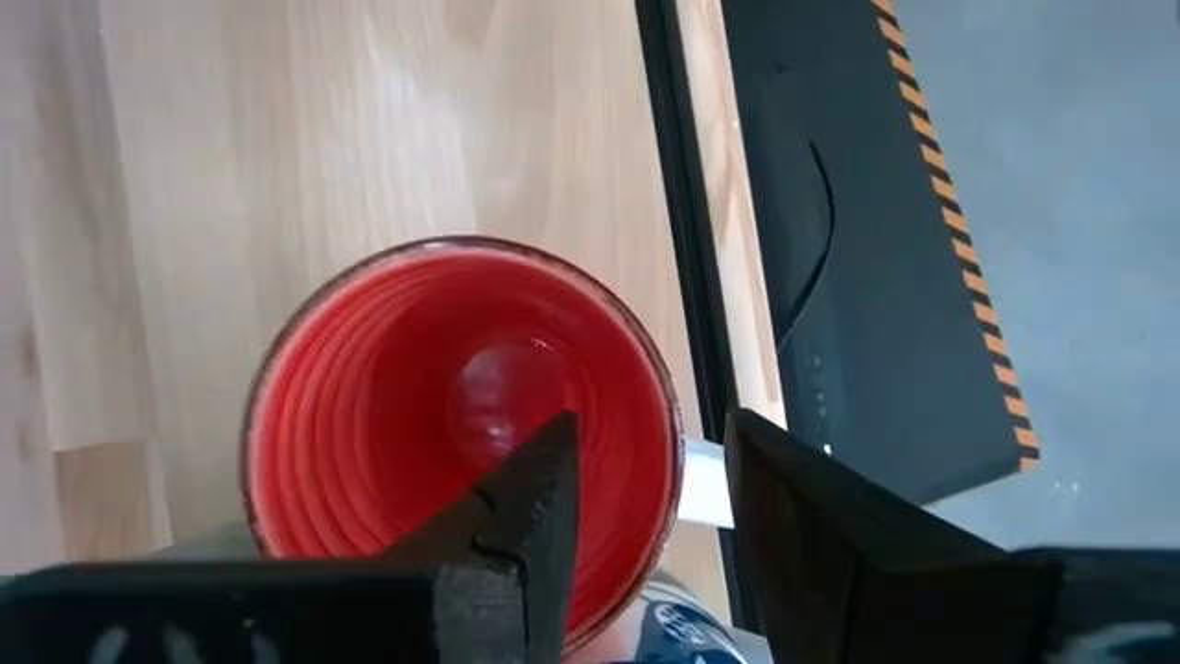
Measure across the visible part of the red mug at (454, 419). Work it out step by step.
Actual span ~ 8.6 cm
Opposite edges: (265, 359), (678, 490)
Span in the image = sqrt((678 - 265)**2 + (490 - 359)**2) = 433 px
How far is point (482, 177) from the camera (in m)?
0.224
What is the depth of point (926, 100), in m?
1.135
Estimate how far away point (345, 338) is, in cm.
13.0
